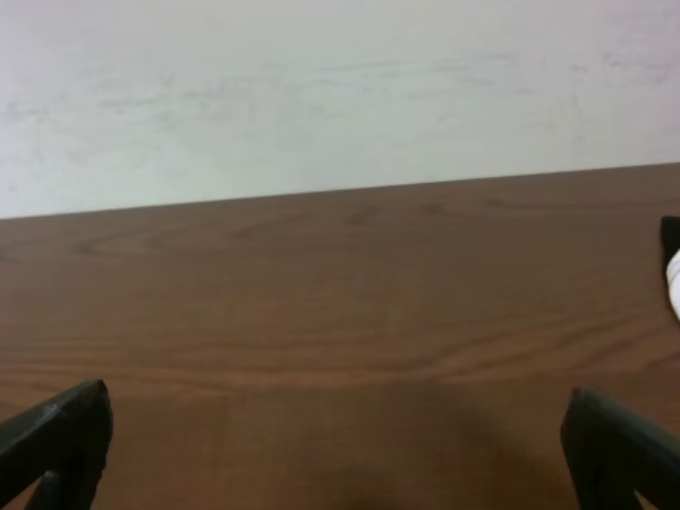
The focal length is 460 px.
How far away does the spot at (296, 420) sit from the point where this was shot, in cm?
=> 30.0 centimetres
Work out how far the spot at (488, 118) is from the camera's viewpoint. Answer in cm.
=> 56.5 centimetres
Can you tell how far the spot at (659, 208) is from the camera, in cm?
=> 49.3 centimetres
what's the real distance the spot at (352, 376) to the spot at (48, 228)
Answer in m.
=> 0.487 metres
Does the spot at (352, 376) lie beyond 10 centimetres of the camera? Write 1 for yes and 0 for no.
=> 1
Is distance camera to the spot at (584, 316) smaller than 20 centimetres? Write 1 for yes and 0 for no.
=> 0
